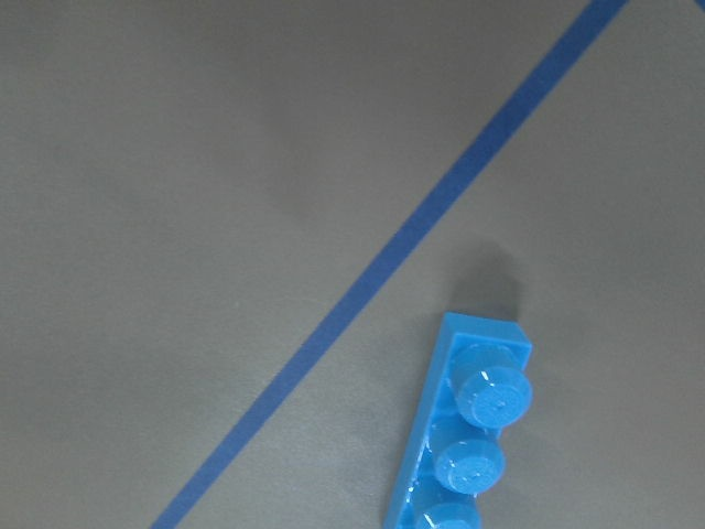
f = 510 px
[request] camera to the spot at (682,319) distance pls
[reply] 22 cm.
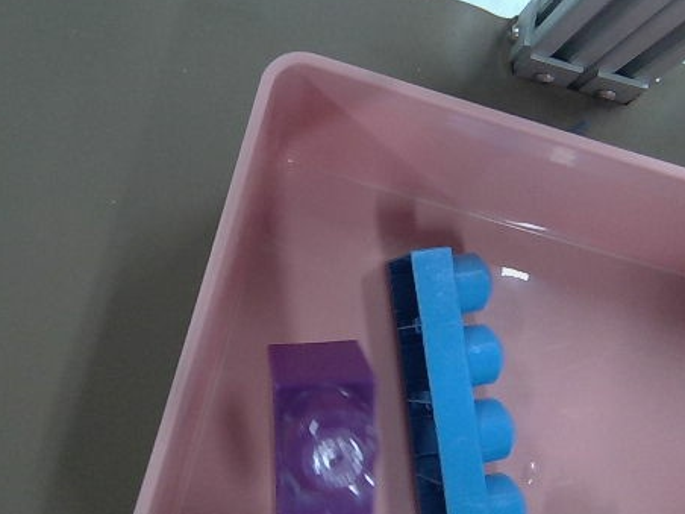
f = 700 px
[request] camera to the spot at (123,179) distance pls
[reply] 32 cm.
